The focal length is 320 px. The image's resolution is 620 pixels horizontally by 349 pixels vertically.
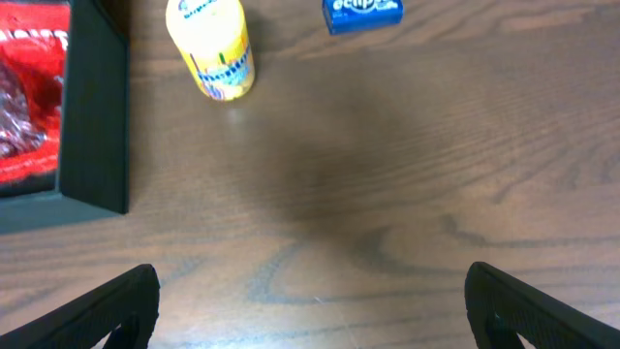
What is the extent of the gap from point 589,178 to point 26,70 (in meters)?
0.485

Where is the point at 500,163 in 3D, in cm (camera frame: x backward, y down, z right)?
(-29.1, -0.9, 18.0)

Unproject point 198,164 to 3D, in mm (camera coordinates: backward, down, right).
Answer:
(-282, -8, -98)

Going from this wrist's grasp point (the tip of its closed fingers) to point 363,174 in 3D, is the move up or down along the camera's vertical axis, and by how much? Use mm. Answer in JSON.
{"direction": "up", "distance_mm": 33}

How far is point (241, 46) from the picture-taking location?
24.4 cm

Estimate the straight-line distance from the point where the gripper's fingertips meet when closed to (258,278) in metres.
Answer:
0.172

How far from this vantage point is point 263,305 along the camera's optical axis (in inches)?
9.79

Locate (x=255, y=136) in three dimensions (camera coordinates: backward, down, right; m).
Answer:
(-0.292, -0.034, -0.048)

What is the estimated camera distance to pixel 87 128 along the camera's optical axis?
0.740ft

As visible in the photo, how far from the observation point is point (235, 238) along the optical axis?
26.4 cm

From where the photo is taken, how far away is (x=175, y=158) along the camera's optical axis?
28.3 cm

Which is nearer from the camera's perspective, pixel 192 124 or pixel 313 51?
pixel 192 124

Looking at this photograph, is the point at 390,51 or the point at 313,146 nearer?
the point at 313,146

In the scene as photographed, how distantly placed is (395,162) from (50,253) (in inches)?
11.92

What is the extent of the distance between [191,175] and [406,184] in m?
0.192

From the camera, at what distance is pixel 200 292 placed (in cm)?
25.0

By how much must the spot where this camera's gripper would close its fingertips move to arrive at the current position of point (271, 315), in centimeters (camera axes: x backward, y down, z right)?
(-15.2, 7.7, -2.8)

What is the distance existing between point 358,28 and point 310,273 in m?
0.248

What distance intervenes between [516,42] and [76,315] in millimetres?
418

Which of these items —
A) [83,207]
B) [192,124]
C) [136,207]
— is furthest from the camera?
[192,124]

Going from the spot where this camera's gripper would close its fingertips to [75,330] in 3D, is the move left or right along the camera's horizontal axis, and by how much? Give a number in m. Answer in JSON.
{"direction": "left", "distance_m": 0.049}

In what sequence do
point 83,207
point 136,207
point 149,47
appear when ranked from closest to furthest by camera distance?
point 83,207 < point 136,207 < point 149,47

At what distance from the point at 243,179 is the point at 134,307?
197 millimetres

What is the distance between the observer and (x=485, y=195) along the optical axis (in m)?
0.281

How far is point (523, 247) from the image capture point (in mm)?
268

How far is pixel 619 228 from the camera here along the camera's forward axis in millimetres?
276

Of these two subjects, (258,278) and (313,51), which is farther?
(313,51)
